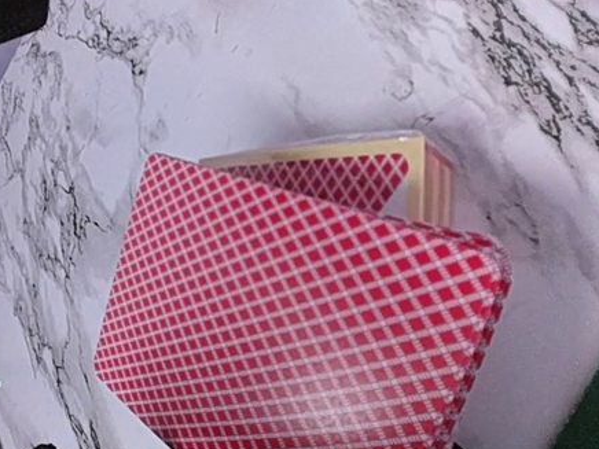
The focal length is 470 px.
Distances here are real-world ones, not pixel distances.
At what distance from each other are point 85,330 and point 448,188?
156mm

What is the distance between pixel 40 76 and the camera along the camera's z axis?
253 mm

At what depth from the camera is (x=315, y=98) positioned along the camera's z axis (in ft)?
0.44

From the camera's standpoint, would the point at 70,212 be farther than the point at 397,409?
Yes

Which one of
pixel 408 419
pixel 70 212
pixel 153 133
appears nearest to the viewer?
pixel 408 419

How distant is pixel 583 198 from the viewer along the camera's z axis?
0.295 ft

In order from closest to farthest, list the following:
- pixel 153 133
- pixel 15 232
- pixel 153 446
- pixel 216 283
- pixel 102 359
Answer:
pixel 216 283 → pixel 102 359 → pixel 153 446 → pixel 153 133 → pixel 15 232

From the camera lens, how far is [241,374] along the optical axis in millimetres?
88

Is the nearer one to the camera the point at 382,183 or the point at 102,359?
the point at 382,183

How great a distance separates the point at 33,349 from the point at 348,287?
0.663ft

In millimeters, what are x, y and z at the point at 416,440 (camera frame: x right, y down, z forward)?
(19, 33, 66)

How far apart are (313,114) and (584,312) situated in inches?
3.43

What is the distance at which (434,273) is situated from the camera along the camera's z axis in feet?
0.23

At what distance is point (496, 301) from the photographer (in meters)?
0.07

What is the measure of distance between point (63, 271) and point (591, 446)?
210mm

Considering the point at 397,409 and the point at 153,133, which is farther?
the point at 153,133

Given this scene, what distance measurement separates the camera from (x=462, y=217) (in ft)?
0.34

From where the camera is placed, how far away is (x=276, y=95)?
0.463 ft

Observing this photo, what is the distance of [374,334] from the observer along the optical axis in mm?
74

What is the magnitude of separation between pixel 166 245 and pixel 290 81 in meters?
0.06

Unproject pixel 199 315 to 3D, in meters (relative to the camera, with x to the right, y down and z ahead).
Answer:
(-0.021, 0.019, 0.097)

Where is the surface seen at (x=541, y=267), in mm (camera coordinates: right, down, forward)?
(53, 9, 93)

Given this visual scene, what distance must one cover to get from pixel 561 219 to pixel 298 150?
6.1cm
